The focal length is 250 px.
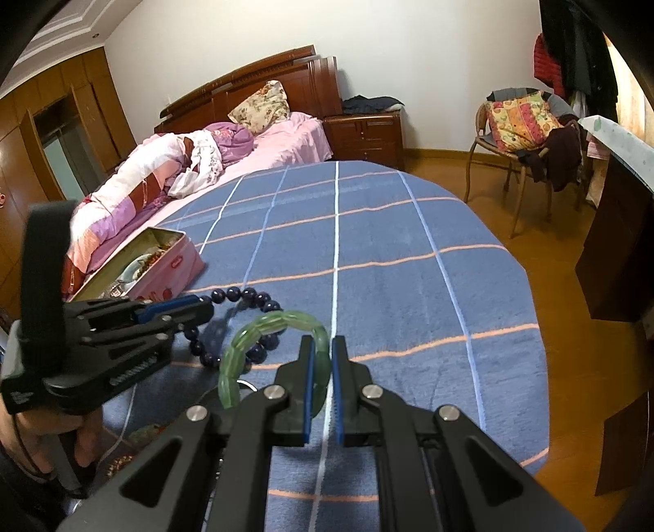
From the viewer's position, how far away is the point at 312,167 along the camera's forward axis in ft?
1.32

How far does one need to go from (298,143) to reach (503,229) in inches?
47.59

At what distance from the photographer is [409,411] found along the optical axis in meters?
0.07

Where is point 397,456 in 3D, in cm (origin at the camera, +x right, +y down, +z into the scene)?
(2.0, 4.5, 5.0)

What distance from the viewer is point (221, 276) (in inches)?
10.30

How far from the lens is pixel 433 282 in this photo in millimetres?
183

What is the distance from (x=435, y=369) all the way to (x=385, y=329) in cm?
4.7

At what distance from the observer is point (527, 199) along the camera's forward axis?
1.17 m

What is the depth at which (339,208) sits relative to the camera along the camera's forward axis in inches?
11.51

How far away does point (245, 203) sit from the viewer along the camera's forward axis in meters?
0.37

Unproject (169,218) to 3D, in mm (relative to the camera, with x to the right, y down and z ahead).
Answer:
(-296, -122, 425)

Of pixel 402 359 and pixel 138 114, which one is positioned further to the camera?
pixel 138 114

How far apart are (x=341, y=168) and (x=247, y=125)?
5.031 feet

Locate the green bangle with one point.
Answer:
(260, 331)

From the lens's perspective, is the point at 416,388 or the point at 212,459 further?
the point at 416,388

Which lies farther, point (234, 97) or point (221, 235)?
point (234, 97)

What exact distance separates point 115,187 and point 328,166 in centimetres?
100.5

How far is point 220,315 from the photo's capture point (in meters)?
0.22
